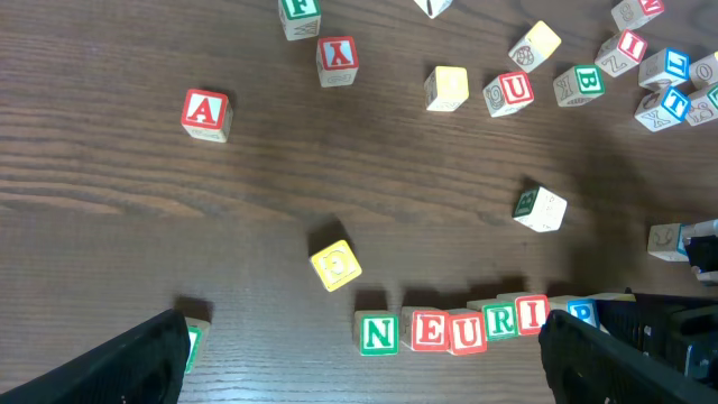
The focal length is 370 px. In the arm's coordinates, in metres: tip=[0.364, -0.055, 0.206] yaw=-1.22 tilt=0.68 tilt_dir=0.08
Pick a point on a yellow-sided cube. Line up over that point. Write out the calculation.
Yellow-sided cube: pixel (334, 263)
Going straight down, the gripper lands at: (304, 292)
Error right in the picture ≈ 0.019 m
Error up in the picture ≈ 0.024 m
Picture right, in the arm's axes = (cos(yaw), sin(yaw)) = (cos(-1.22), sin(-1.22)) = (0.344, -0.939)
Picture up, in the arm's axes = (-sin(yaw), cos(yaw)) = (0.939, 0.344)
Move = error right · picture right + error up · picture up = 0.019 · (0.344, -0.939) + 0.024 · (0.939, 0.344) = (0.029, -0.010) m
Target = tip + move = (0.364, -0.055) + (0.029, -0.010) = (0.393, -0.065) m
Distance to move = √(0.029² + (-0.010)²) = 0.031 m
Lined up to begin with (within 0.02 m)? 0.031 ≥ 0.02, so no
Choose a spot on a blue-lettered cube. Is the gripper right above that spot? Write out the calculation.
Blue-lettered cube: pixel (664, 107)
Going straight down, the gripper lands at: (304, 292)
Error right in the picture ≈ 0.351 m
Error up in the picture ≈ 0.182 m
Picture right, in the arm's axes = (cos(yaw), sin(yaw)) = (cos(-1.22), sin(-1.22)) = (0.344, -0.939)
Picture up, in the arm's axes = (-sin(yaw), cos(yaw)) = (0.939, 0.344)
Move = error right · picture right + error up · picture up = 0.351 · (0.344, -0.939) + 0.182 · (0.939, 0.344) = (0.292, -0.267) m
Target = tip + move = (0.364, -0.055) + (0.292, -0.267) = (0.656, -0.322) m
Distance to move = √(0.292² + (-0.267)²) = 0.396 m
Lined up (within 0.02 m)? 0.396 ≥ 0.02, so no
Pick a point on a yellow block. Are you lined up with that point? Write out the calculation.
Yellow block: pixel (542, 37)
Going straight down, the gripper lands at: (304, 292)
Error right in the picture ≈ 0.214 m
Error up in the picture ≈ 0.239 m
Picture right, in the arm's axes = (cos(yaw), sin(yaw)) = (cos(-1.22), sin(-1.22)) = (0.344, -0.939)
Picture up, in the arm's axes = (-sin(yaw), cos(yaw)) = (0.939, 0.344)
Move = error right · picture right + error up · picture up = 0.214 · (0.344, -0.939) + 0.239 · (0.939, 0.344) = (0.298, -0.119) m
Target = tip + move = (0.364, -0.055) + (0.298, -0.119) = (0.662, -0.174) m
Distance to move = √(0.298² + (-0.119)²) = 0.321 m
Lined up (within 0.02 m)? 0.321 ≥ 0.02, so no
